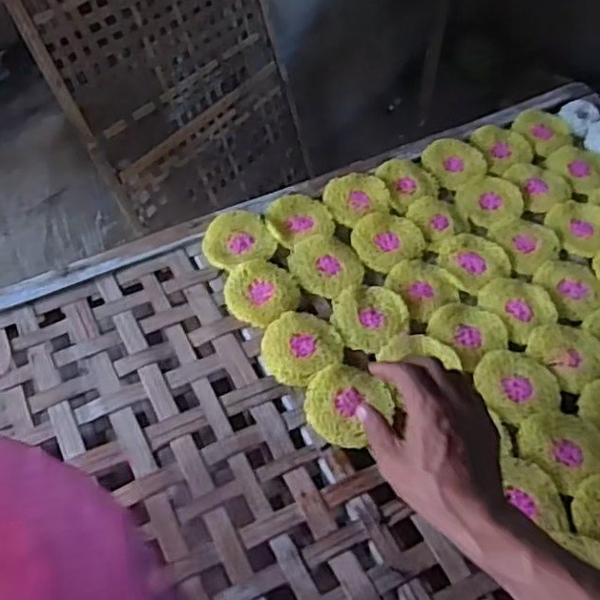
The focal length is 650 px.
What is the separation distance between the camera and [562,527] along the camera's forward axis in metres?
0.574

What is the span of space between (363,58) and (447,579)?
179.2 cm

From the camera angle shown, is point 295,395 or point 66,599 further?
point 295,395

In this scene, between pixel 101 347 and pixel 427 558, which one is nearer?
pixel 427 558

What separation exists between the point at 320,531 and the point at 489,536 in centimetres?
15.0

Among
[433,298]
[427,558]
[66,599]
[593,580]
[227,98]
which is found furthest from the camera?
[227,98]

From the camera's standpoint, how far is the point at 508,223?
2.549 feet

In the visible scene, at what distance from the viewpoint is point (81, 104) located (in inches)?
45.92

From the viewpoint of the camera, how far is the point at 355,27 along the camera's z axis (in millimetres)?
1941

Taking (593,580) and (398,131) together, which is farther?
(398,131)

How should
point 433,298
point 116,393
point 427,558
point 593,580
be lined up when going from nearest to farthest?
point 593,580 < point 427,558 < point 116,393 < point 433,298

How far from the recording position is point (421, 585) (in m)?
0.541

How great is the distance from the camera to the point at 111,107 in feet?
4.030

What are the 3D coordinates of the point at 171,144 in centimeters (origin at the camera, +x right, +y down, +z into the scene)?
(-28.3, -34.2, 138.5)

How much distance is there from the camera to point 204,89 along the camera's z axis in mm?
1413

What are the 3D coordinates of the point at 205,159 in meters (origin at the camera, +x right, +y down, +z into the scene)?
(-0.221, -0.326, 1.476)

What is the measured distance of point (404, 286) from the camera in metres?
0.716

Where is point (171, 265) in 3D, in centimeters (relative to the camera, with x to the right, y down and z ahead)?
(-14.1, -3.8, 70.0)

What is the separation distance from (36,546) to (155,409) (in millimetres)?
153

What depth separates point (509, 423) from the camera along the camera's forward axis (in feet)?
2.064

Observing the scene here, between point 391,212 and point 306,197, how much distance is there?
4.06 inches

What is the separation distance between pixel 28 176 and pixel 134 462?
2.600ft

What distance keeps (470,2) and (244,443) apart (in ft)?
7.197
